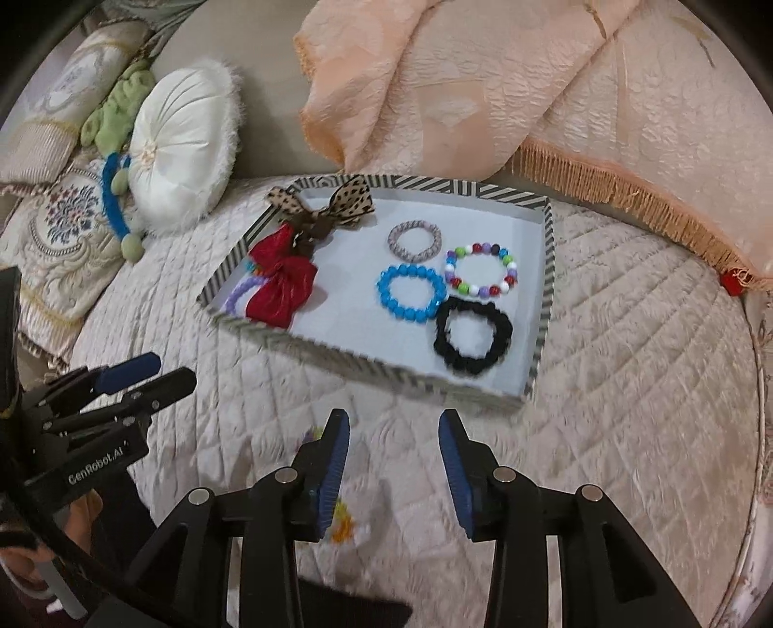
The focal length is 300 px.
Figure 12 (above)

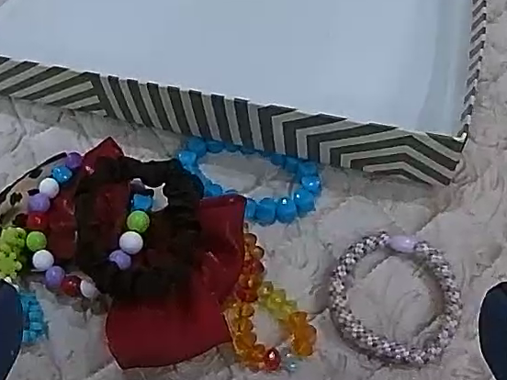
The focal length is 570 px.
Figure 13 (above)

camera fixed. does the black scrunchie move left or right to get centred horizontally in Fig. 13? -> Right
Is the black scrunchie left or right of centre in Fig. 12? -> Right
